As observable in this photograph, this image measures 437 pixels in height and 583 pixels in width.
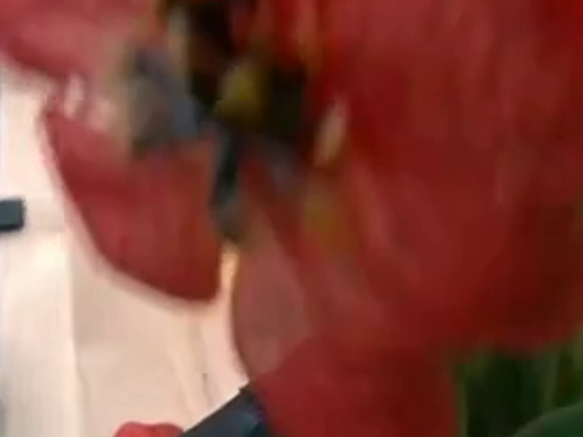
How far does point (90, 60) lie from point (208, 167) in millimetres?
14

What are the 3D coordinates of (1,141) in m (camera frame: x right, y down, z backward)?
(-0.217, -0.059, -0.569)

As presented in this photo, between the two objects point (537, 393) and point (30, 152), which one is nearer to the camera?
point (537, 393)

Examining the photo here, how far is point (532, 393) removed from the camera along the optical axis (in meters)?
0.073

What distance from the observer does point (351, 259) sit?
0.202 ft

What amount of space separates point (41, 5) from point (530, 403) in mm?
64

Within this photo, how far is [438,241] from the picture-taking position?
0.193ft

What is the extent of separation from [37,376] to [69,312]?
4.5 centimetres

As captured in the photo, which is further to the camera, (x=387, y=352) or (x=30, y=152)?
(x=30, y=152)

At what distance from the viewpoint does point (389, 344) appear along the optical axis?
2.46 inches

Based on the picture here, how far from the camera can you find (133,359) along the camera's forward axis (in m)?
0.425

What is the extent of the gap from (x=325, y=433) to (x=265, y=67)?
0.034 meters

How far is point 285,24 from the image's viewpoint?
59 millimetres

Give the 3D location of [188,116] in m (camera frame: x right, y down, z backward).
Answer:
(-0.009, -0.009, -0.063)

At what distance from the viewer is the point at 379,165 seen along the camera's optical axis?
59 mm

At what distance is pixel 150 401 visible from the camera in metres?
0.405

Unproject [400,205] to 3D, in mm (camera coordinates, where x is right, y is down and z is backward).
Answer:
(10, -1, -60)

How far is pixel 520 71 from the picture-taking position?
55 mm

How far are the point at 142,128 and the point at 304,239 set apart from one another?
18 mm

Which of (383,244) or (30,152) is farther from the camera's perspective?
(30,152)

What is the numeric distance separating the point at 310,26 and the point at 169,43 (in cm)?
1.3
